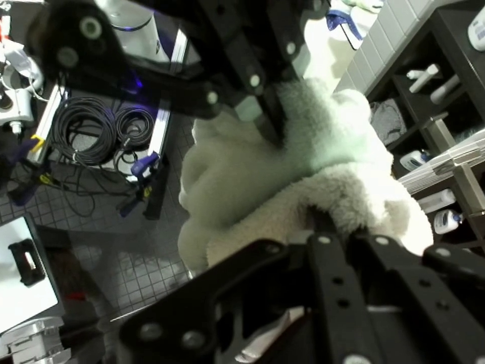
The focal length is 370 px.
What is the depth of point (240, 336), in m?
0.104
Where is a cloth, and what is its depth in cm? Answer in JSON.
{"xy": [387, 122], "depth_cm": 138.1}
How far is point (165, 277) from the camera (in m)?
1.620
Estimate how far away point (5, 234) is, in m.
1.160
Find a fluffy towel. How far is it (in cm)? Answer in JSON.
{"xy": [252, 182], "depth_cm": 16.4}
